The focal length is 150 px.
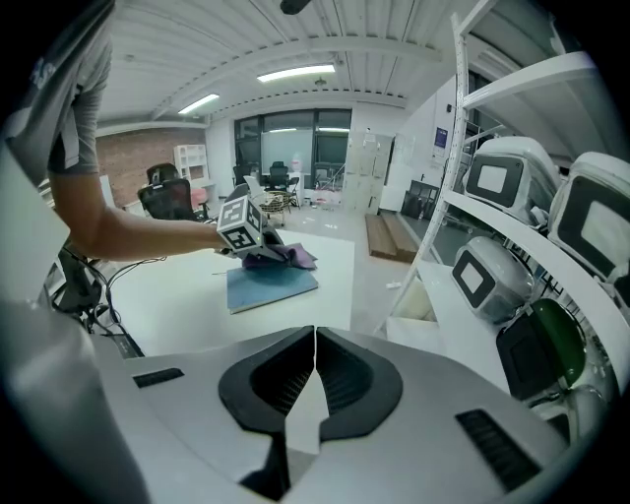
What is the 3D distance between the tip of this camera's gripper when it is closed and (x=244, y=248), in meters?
0.239

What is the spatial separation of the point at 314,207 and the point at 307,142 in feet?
5.652

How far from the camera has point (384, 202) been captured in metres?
3.093

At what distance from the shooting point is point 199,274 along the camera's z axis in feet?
1.227

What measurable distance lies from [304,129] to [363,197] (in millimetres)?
2325

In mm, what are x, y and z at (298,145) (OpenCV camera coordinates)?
(-462, -2858, 3343)

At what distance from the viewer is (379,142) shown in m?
2.539

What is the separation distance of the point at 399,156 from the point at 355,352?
3.784m

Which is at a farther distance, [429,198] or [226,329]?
[429,198]

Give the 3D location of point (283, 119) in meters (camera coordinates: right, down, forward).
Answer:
(-0.858, -3.575, 3.079)

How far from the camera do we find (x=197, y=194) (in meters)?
3.047

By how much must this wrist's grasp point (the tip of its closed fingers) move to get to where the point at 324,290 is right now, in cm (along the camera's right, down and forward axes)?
(2.6, 3.6, 25.6)

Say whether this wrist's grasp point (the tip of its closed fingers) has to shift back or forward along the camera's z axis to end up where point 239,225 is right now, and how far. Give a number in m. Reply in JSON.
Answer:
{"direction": "forward", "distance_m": 0.136}

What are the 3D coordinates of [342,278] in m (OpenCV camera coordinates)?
(0.070, 0.064, 0.405)

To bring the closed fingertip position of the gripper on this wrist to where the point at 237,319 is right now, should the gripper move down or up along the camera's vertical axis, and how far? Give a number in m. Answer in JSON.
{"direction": "down", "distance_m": 0.081}

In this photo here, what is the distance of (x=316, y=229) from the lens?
2574mm

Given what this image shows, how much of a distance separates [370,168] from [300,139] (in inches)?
77.65

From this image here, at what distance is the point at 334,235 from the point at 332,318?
2.173m

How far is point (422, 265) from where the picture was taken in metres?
0.677

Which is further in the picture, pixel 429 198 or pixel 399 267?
pixel 429 198

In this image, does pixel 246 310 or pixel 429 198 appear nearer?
pixel 246 310

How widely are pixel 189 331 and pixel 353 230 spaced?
8.638 ft

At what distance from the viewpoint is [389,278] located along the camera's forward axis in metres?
1.605

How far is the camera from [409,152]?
8.299 ft

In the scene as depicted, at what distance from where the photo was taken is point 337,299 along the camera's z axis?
341 mm

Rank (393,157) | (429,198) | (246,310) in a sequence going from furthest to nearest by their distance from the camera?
1. (429,198)
2. (393,157)
3. (246,310)

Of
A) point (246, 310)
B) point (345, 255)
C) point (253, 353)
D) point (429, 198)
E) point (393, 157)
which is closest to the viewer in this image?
point (253, 353)
